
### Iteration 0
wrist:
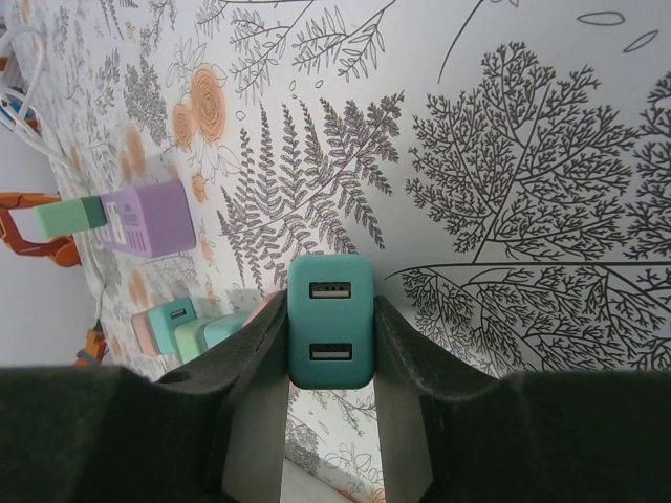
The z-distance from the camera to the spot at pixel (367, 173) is 0.15 m.

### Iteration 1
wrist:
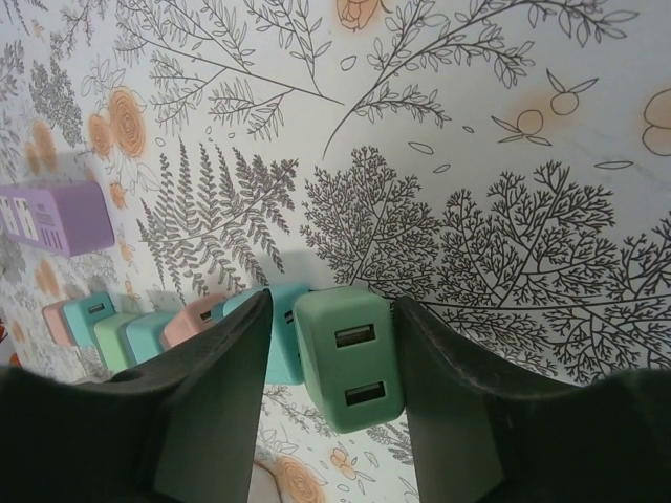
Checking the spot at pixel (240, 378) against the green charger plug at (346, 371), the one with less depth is the spot at pixel (240, 378).
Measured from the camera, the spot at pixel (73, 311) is 0.33 m away.
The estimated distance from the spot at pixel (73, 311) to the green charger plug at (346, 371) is 0.30 m.

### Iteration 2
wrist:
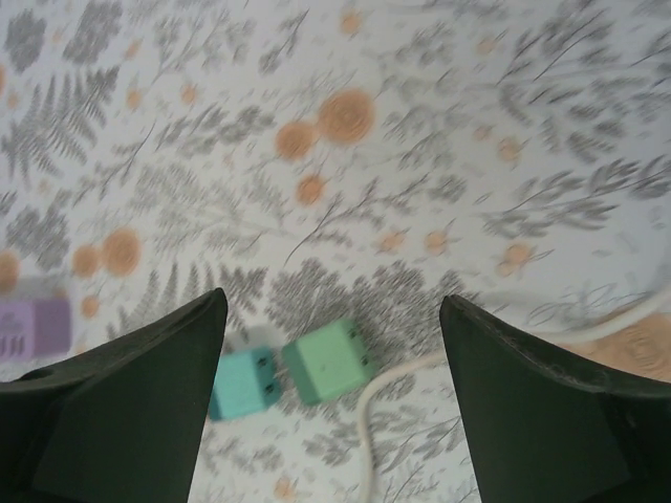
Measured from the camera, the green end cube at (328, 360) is 0.25 m away.
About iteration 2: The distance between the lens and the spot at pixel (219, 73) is 0.32 m.
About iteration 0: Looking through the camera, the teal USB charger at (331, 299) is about 0.12 m away.
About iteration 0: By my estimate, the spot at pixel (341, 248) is 0.17 m from the camera.
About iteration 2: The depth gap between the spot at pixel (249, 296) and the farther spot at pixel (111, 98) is 0.06 m.
